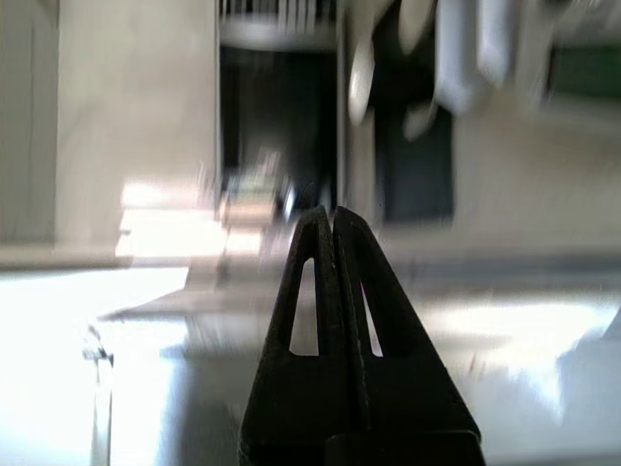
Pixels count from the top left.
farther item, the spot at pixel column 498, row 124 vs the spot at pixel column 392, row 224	The spot at pixel column 392, row 224.
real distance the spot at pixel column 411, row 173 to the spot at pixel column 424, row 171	0.043 m.
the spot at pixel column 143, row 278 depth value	0.670 m.
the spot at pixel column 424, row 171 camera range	0.637 m.
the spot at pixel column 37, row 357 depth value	0.634 m.
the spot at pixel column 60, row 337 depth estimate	0.641 m.
